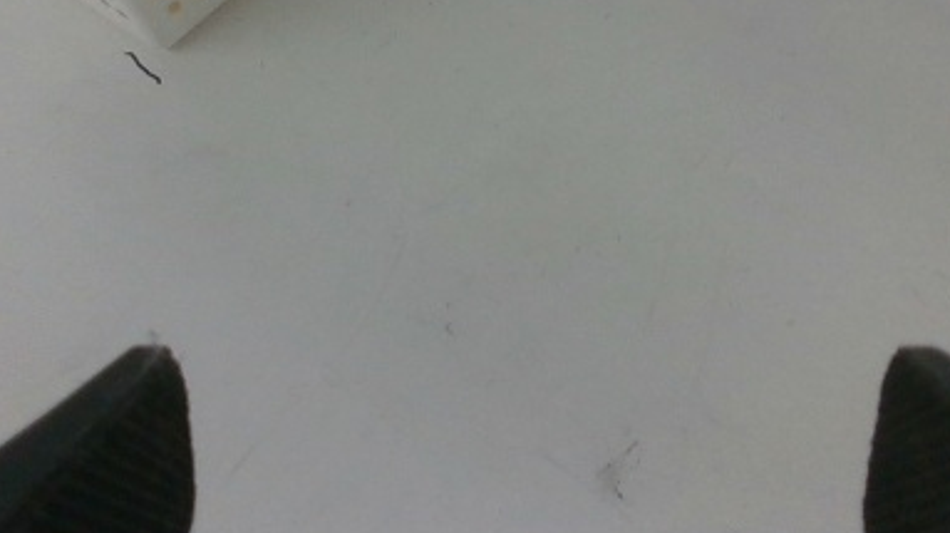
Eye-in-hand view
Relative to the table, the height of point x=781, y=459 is zero centimetres.
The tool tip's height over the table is thirty-three centimetres.
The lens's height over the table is forty-four centimetres.
